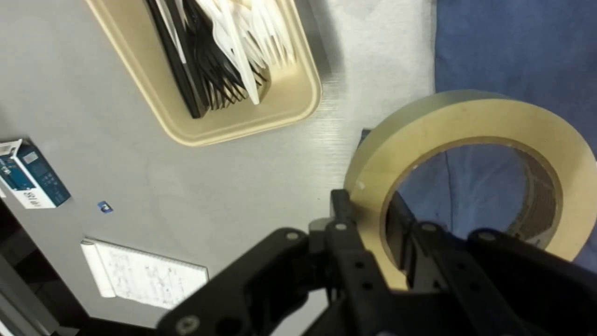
Query: Which is closest to the camera between the point at x=65, y=192 and the tape roll at x=504, y=118? Tell me briefly.
Result: The tape roll at x=504, y=118, by the look of it.
Query: Please estimate how far the tape roll at x=504, y=118 lies from the point at x=65, y=192. Answer in metres. Tell me briefly.
Result: Around 0.524 m, point to point.
Query: Is the point at x=565, y=176 more remote from the camera than the point at x=290, y=115?
Result: no
Query: How far away from the viewer does the point at x=117, y=36 sit? Answer in metres. Tell me briefly.
Result: 0.268 m, roughly.
Query: Depth of the point at x=166, y=129 from the viewer? Answer in metres. Tell me briefly.
Result: Somewhere near 0.301 m.
Query: I'd like the distance from the camera to the point at x=424, y=27. Answer in metres. Answer in a sentence.
Result: It's about 0.255 m away.
Query: Using depth, how far is the point at x=565, y=176 from the point at x=290, y=115? Answer in metres. Answer in a sentence.
Result: They're about 0.175 m apart.
